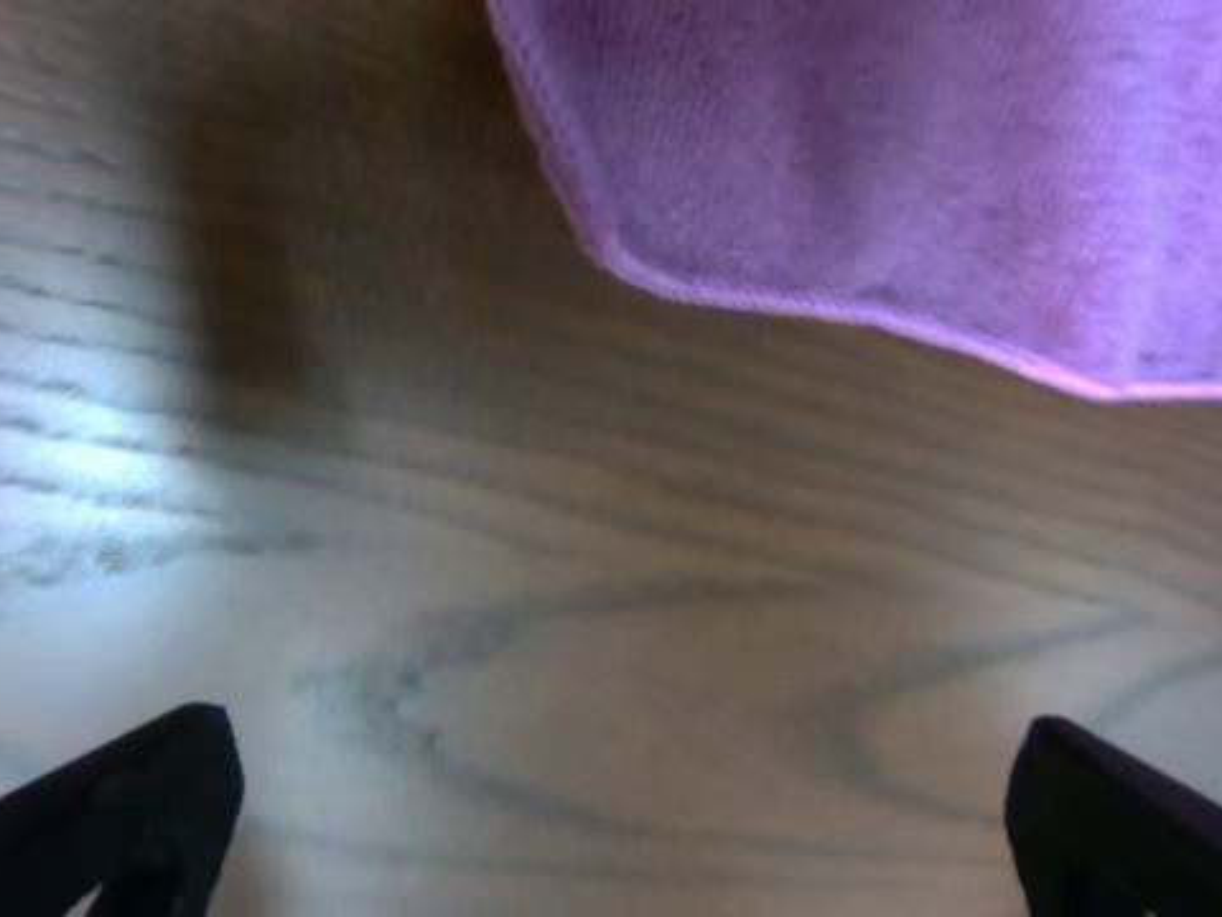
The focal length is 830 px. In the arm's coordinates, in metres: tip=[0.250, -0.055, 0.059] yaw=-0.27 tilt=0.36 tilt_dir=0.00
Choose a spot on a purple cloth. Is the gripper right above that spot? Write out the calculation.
Purple cloth: at (1088, 189)
Going straight down, the gripper lands at: (487, 511)
Offset right in the image ≈ 0.114 m
Offset up in the image ≈ 0.060 m
Image right, in the arm's axes = (cos(yaw), sin(yaw)) = (cos(-0.27), sin(-0.27)) = (0.964, -0.267)
Image up, in the arm's axes = (-sin(yaw), cos(yaw)) = (0.267, 0.964)
Move = offset right * image right + offset up * image up = 0.114 * (0.964, -0.267) + 0.060 * (0.267, 0.964) = (0.126, 0.027) m
Target = tip + move = (0.250, -0.055) + (0.126, 0.027) = (0.376, -0.028) m
Length of the move = sqrt(0.126^2 + 0.027^2) = 0.129 m
Lined up (within 0.02 m)? 0.129 >= 0.02, so no
